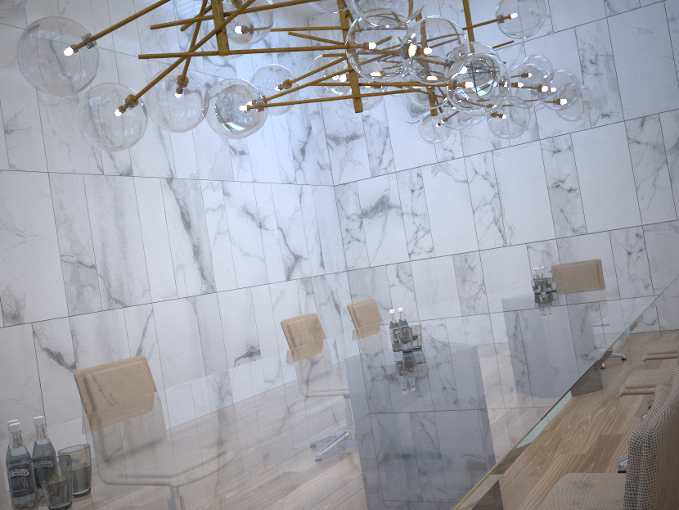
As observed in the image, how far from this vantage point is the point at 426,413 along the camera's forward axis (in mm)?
2134

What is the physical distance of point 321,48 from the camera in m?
2.82

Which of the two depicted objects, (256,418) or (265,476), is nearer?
(265,476)

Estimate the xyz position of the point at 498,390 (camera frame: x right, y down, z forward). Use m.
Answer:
(0.51, 0.43, 2.32)

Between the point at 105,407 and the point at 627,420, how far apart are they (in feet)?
11.0

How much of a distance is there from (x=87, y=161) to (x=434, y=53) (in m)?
4.51

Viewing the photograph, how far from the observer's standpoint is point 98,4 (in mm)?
6985

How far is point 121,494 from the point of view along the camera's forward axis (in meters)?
1.75

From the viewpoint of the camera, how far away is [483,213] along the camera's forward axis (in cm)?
949

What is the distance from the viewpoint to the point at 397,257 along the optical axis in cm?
1013

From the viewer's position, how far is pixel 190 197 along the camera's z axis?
7750 mm

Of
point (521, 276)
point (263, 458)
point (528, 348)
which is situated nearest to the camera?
point (263, 458)

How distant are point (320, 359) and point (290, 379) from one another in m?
0.58

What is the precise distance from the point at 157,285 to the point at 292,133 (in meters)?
3.47

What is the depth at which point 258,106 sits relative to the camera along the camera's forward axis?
3.32 meters

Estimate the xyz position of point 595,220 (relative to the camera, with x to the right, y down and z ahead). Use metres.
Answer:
(3.10, -0.42, 8.83)

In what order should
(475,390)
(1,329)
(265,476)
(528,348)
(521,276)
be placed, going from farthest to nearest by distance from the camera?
1. (521,276)
2. (1,329)
3. (528,348)
4. (475,390)
5. (265,476)

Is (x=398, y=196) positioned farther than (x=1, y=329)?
Yes

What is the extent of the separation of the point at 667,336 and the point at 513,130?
4477 millimetres

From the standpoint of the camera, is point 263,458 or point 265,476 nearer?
point 265,476

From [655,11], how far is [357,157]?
4162 millimetres

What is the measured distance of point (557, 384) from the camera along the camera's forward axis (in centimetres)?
227

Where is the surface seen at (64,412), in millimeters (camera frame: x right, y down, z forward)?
(-2280, 1307, 5983)
